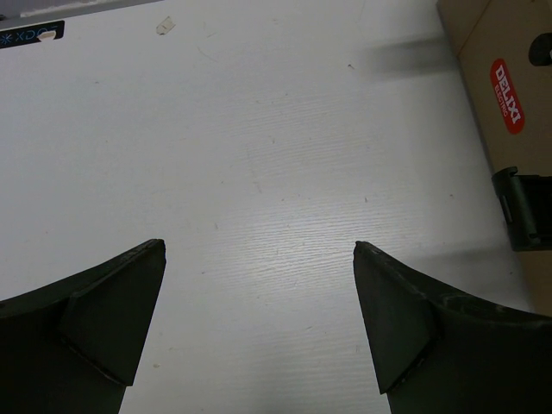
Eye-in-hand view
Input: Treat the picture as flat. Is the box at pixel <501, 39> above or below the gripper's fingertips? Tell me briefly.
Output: The box at pixel <501, 39> appears above the gripper's fingertips in the picture.
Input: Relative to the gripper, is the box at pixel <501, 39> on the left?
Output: no
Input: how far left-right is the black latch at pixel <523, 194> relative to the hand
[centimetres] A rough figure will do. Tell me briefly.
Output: From here, 16 centimeters to the right.
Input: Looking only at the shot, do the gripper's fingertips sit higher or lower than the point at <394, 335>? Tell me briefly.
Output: The gripper's fingertips are higher in the shot.
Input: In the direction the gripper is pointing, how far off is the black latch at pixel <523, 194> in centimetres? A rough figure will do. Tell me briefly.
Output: Roughly 6 centimeters.
